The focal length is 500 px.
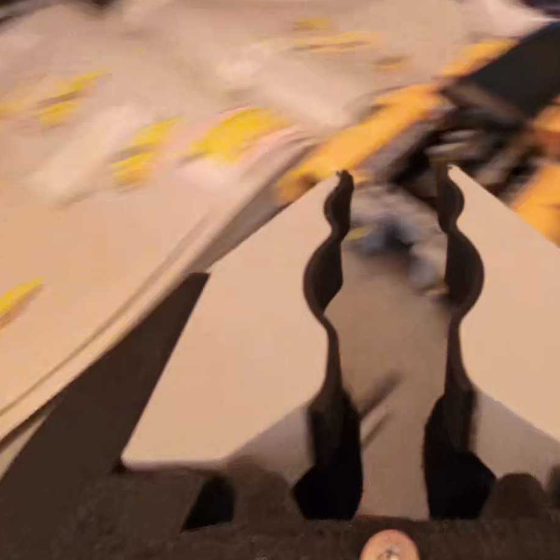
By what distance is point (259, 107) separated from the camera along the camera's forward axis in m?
0.27

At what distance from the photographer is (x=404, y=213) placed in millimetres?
206

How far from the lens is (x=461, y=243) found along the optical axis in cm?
9.8

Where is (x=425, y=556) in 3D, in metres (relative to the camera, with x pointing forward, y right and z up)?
(0.053, 0.016, -0.028)

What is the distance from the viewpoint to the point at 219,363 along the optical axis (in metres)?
0.08

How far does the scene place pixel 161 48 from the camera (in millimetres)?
327

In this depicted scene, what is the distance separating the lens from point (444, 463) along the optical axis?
0.622ft

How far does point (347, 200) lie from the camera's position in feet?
0.40

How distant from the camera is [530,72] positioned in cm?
19.6

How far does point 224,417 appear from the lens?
75mm

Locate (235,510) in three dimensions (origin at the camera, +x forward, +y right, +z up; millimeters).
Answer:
(65, -4, -26)
